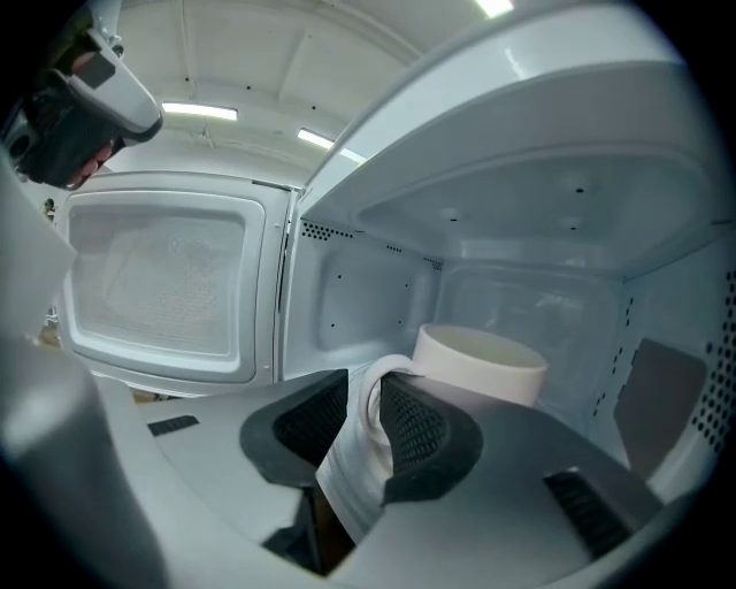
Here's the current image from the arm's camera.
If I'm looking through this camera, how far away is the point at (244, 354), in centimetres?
~15.8 cm

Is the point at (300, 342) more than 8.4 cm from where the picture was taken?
yes

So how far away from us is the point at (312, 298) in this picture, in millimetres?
~188 mm

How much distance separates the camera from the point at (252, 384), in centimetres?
~16.5 cm

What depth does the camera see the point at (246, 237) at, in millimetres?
~145 mm

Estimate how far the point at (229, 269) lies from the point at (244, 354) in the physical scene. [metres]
~0.091 m

